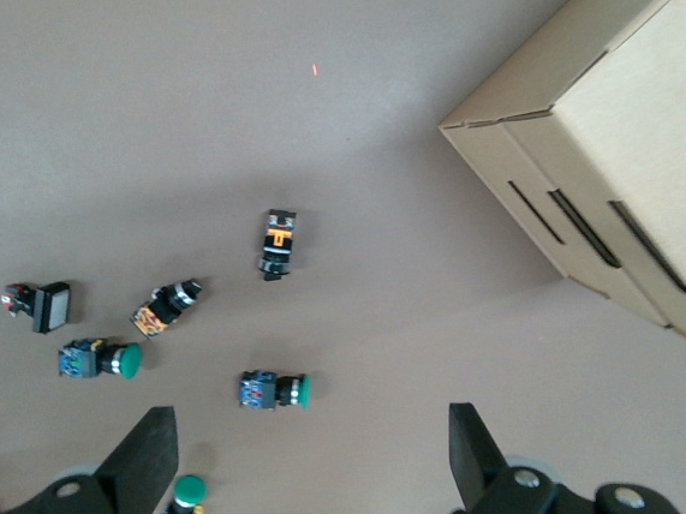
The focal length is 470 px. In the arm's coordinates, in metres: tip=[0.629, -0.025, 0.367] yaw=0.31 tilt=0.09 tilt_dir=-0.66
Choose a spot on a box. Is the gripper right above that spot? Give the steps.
Box: pixel (594, 133)
Spot straight below the gripper: (315, 235)
Offset right in the image ≈ 0.166 m
Offset up in the image ≈ 0.100 m
Image right, in the arm's axes = (cos(yaw), sin(yaw)) = (cos(0.31), sin(0.31)) = (0.952, 0.305)
Image up, in the arm's axes = (-sin(yaw), cos(yaw)) = (-0.305, 0.952)
Move = offset right * image right + offset up * image up = 0.166 * (0.952, 0.305) + 0.100 * (-0.305, 0.952) = (0.128, 0.146) m
Target = tip + move = (0.629, -0.025) + (0.128, 0.146) = (0.757, 0.121) m
Length of the move = sqrt(0.128^2 + 0.146^2) = 0.194 m
Lined up (within 0.02 m)? 0.194 >= 0.02, so no
